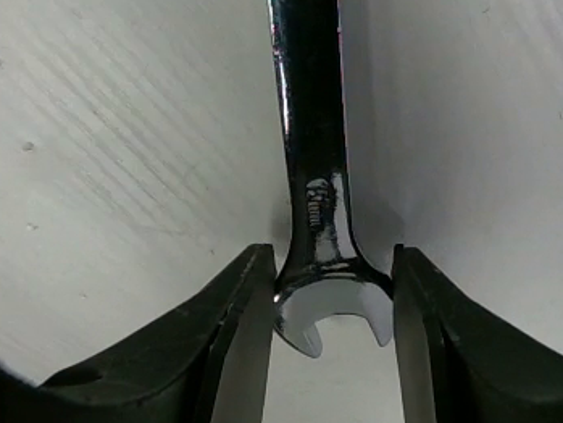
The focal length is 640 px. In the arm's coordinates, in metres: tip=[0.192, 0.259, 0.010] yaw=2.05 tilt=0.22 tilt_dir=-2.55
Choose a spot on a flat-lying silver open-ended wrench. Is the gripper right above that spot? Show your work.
Flat-lying silver open-ended wrench: pixel (310, 60)
Spot straight below the gripper: (331, 259)
Gap right in the picture ≈ -0.003 m
Gap up in the picture ≈ 0.051 m
Picture right, in the arm's axes = (cos(yaw), sin(yaw)) = (cos(2.05), sin(2.05)) = (-0.461, 0.887)
Picture up, in the arm's axes = (-sin(yaw), cos(yaw)) = (-0.887, -0.461)
Move = gap right × picture right + gap up × picture up = -0.003 × (-0.461, 0.887) + 0.051 × (-0.887, -0.461) = (-0.044, -0.026) m
New position = tip + move = (0.192, 0.259) + (-0.044, -0.026) = (0.148, 0.233) m
Distance to move = √((-0.044)² + (-0.026)²) = 0.051 m
Lined up (within 0.02 m)? 0.051 ≥ 0.02, so no
